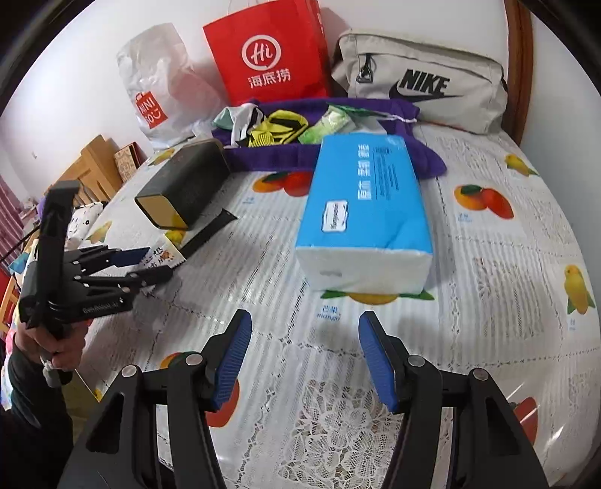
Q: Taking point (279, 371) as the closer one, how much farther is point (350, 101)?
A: 20.6 cm
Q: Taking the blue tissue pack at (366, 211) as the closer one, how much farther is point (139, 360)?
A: 2.2 cm
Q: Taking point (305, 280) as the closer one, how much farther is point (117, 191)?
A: 55.7 cm
